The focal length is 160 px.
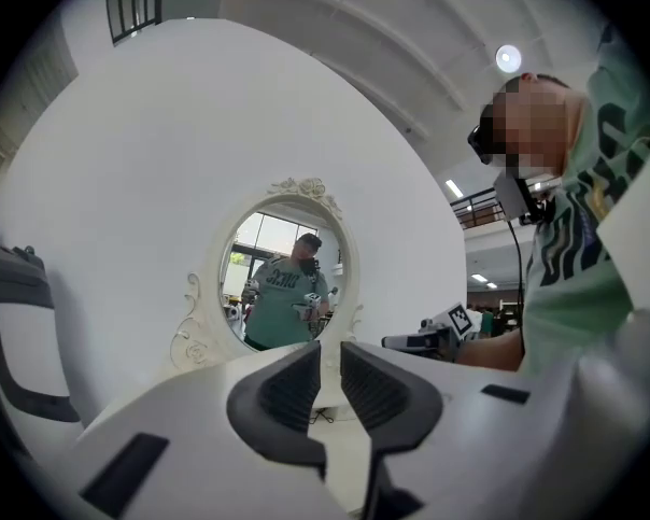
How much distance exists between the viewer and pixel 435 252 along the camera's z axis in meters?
1.005

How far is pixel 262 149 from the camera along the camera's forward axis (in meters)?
0.544

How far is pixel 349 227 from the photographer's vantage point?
0.659m

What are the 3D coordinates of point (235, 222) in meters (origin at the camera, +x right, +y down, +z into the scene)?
(-0.284, -0.120, 0.473)

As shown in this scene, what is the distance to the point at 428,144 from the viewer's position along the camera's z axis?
364.8 centimetres

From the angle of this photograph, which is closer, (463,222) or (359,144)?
(359,144)

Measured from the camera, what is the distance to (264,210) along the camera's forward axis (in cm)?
54.9

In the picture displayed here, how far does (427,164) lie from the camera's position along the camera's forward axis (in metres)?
3.966

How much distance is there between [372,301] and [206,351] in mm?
633

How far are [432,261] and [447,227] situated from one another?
508mm

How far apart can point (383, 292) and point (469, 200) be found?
12.704 feet

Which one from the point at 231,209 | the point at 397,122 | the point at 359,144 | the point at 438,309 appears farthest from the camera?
the point at 397,122

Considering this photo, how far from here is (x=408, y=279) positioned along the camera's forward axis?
0.803 metres

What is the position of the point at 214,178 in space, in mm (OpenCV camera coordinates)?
(-376, -280, 463)

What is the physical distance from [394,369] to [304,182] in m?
0.630

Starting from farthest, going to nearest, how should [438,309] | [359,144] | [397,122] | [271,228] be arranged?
[397,122] > [438,309] > [359,144] > [271,228]

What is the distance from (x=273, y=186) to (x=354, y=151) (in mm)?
512

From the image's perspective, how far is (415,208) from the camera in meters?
0.955

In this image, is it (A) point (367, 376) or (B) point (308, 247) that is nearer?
(A) point (367, 376)

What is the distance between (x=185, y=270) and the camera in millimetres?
395

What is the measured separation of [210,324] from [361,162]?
95.0cm

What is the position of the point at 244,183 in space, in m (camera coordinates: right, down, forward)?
(-0.277, -0.265, 0.504)
